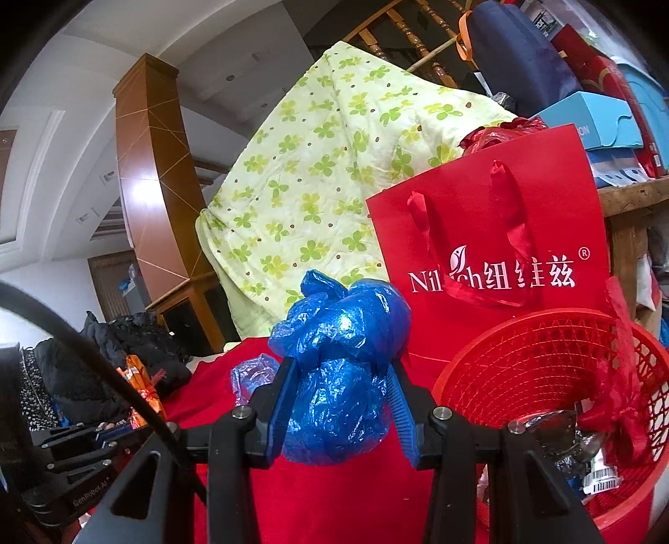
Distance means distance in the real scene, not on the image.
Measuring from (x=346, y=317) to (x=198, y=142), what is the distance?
3.565 meters

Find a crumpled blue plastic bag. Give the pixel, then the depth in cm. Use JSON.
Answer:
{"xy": [339, 377], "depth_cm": 10.9}

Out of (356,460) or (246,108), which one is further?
(246,108)

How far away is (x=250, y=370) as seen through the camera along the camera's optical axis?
0.474ft

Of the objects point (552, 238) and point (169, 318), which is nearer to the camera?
point (552, 238)

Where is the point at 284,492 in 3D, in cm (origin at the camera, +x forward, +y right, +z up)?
(28.2, -7.7, -28.0)

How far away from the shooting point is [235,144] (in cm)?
302.0

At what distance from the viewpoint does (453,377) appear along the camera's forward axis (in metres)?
0.209

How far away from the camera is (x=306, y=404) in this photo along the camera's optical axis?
0.108 meters

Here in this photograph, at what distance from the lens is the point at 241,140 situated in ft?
9.770

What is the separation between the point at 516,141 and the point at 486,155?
0.042m

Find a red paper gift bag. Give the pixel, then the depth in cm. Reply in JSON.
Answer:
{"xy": [502, 218], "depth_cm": 23.3}

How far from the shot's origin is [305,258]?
3.645ft

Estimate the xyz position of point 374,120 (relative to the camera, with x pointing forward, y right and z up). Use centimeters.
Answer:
(71.5, 11.7, 58.5)

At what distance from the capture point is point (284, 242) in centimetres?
112.7

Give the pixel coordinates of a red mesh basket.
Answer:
(544, 356)

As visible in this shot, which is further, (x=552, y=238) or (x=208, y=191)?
(x=208, y=191)

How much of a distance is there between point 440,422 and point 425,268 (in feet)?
1.047

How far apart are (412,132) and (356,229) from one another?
51.7 centimetres

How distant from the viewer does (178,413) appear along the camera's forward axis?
2.034 ft
